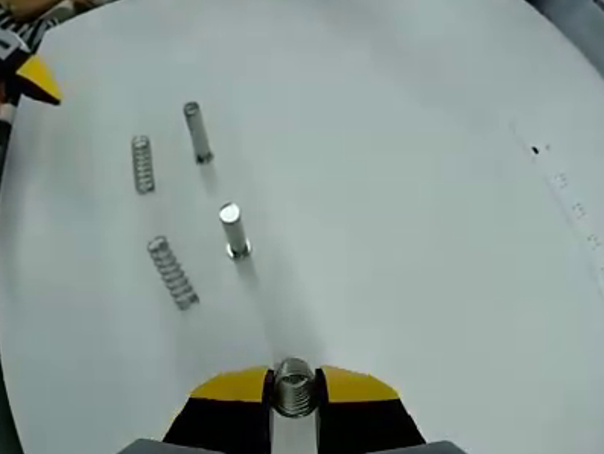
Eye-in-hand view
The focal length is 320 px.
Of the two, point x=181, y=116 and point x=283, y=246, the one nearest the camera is point x=283, y=246.
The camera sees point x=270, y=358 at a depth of 19.3 cm.
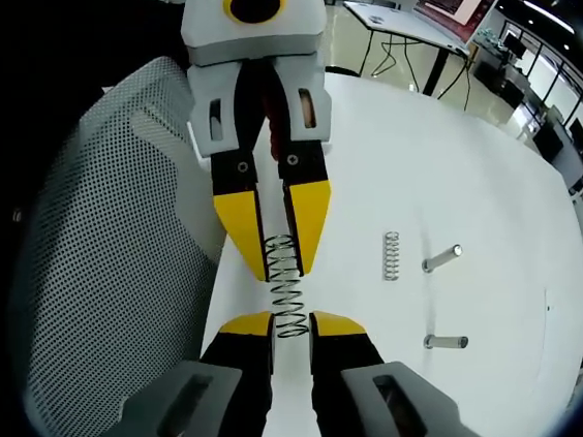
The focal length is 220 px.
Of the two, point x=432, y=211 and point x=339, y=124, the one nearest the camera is point x=432, y=211.
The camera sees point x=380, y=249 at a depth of 22.0 cm.
